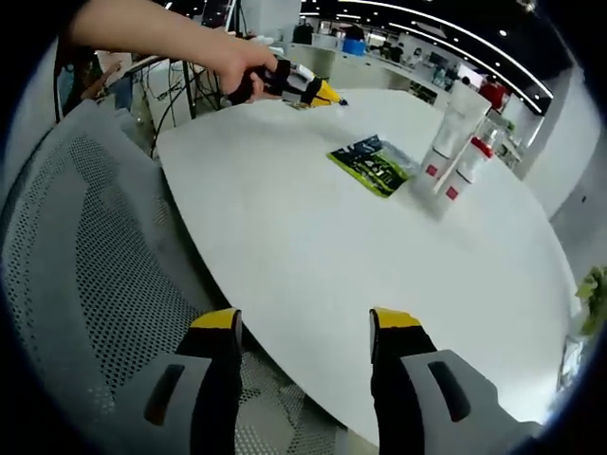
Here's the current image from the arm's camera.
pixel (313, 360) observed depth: 14 centimeters.
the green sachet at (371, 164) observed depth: 29 centimeters.
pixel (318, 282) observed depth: 18 centimeters.
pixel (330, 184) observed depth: 26 centimeters.
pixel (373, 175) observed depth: 28 centimeters.
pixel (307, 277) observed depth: 18 centimeters.
